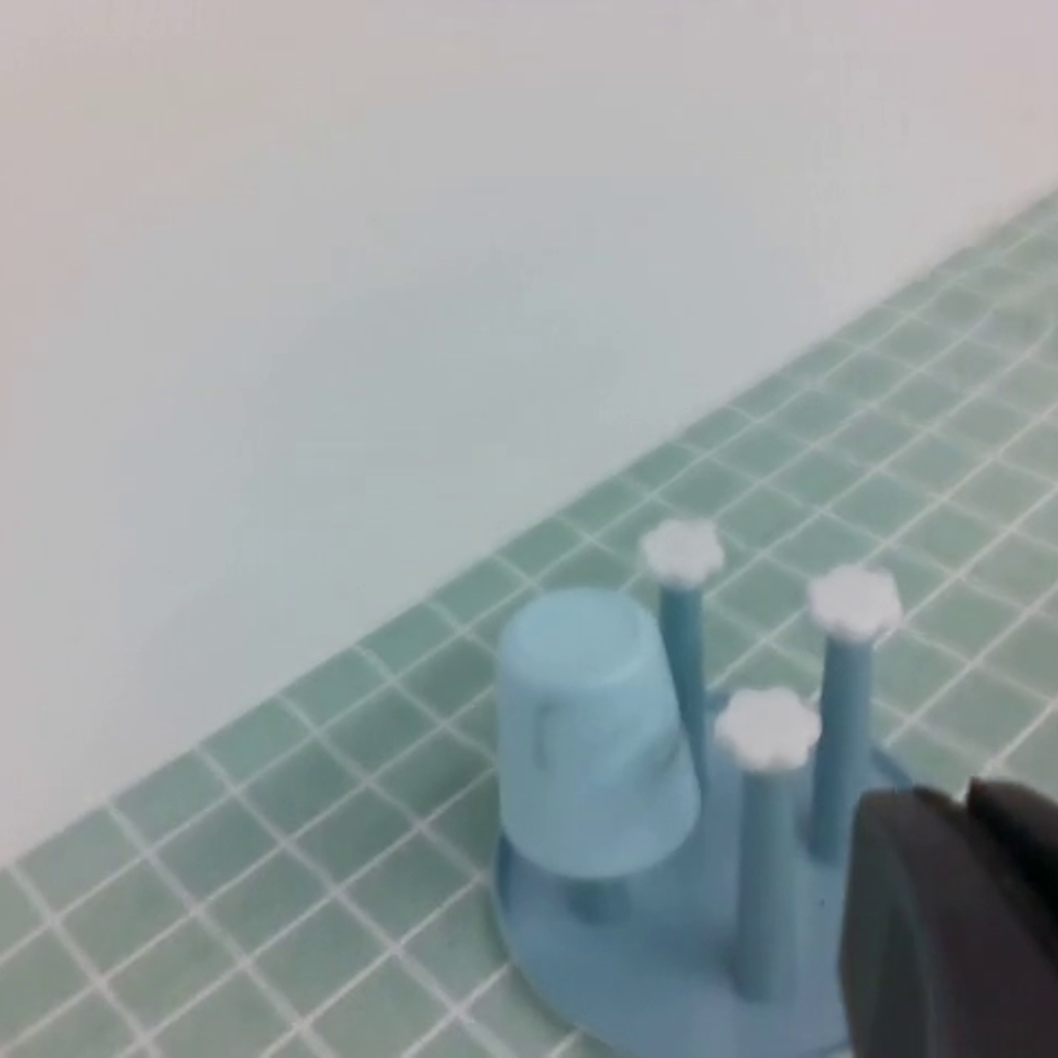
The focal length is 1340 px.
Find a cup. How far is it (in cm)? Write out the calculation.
Location: (591, 739)
Endpoints: (582, 586), (605, 881)
Size in the image = √((605 - 582)² + (881 - 586)²) = 296 px
Real size ≈ 10.5 cm
Distance from the camera = focal length × real size / size in the image = 1340 × 10.5 / 296 = 47.5 cm
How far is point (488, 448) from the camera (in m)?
0.676
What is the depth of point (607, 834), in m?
0.472
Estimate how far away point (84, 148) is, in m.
0.460
